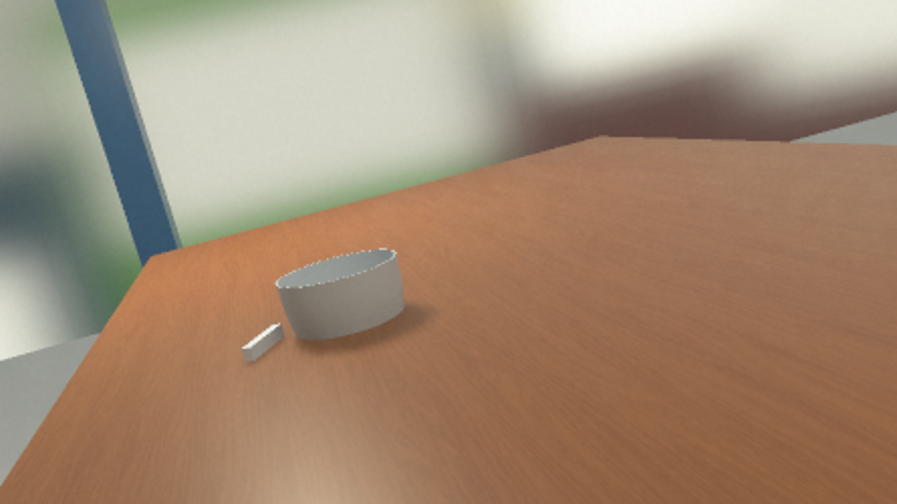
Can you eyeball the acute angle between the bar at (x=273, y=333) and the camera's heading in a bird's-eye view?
approx. 17 deg
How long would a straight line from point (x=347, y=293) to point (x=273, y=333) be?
approx. 9 centimeters
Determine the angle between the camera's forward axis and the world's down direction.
approx. 79 deg
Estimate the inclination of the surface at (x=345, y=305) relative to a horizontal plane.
approx. 85 deg
